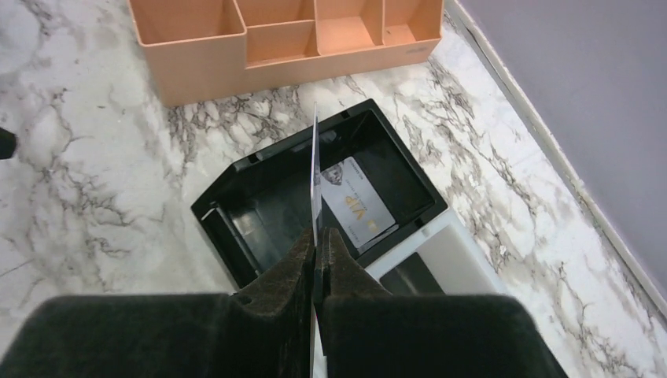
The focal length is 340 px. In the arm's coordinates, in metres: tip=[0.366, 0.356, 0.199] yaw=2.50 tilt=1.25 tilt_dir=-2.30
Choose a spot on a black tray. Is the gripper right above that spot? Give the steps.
Black tray: at (251, 210)
Where the gripper would land: (274, 280)
Error right in the picture ≈ -0.025 m
Error up in the picture ≈ 0.064 m
Picture right, in the arm's axes = (cos(yaw), sin(yaw)) = (cos(2.50), sin(2.50)) = (-0.801, 0.598)
Picture up, in the arm's axes = (-sin(yaw), cos(yaw)) = (-0.598, -0.801)
Move = error right * picture right + error up * picture up = -0.025 * (-0.801, 0.598) + 0.064 * (-0.598, -0.801) = (-0.018, -0.066) m
Target = tip + move = (0.366, 0.356) + (-0.018, -0.066) = (0.348, 0.290) m
Length of the move = sqrt((-0.018)^2 + (-0.066)^2) = 0.068 m
Lined up (within 0.02 m)? 0.068 >= 0.02, so no
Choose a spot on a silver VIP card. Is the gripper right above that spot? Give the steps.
Silver VIP card: at (359, 210)
Where the gripper would land: (274, 280)
Error right in the picture ≈ 0.083 m
Error up in the picture ≈ 0.071 m
Picture right, in the arm's axes = (cos(yaw), sin(yaw)) = (cos(2.50), sin(2.50)) = (-0.801, 0.598)
Picture up, in the arm's axes = (-sin(yaw), cos(yaw)) = (-0.598, -0.801)
Move = error right * picture right + error up * picture up = 0.083 * (-0.801, 0.598) + 0.071 * (-0.598, -0.801) = (-0.109, -0.007) m
Target = tip + move = (0.366, 0.356) + (-0.109, -0.007) = (0.257, 0.349) m
Length of the move = sqrt((-0.109)^2 + (-0.007)^2) = 0.109 m
Lined up (within 0.02 m)? 0.109 >= 0.02, so no
